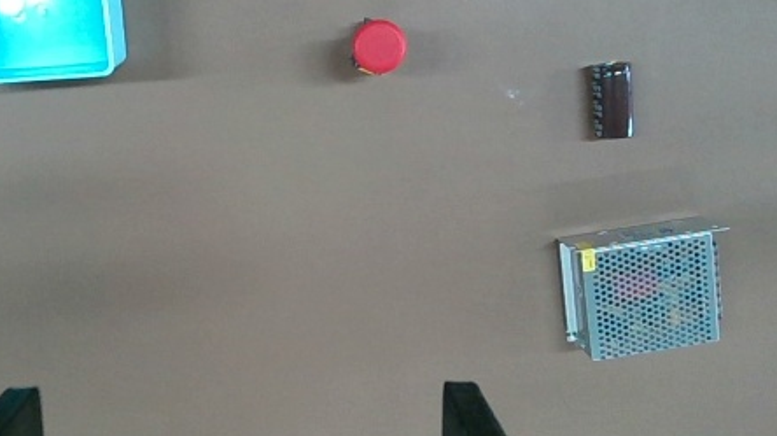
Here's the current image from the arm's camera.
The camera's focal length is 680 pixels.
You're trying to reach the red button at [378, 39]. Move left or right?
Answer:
right
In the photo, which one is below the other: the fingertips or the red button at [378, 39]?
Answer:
the fingertips
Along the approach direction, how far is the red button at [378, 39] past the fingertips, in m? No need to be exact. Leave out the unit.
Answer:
0.34
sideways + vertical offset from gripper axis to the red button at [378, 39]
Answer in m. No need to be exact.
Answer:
right: 0.08; up: 0.11
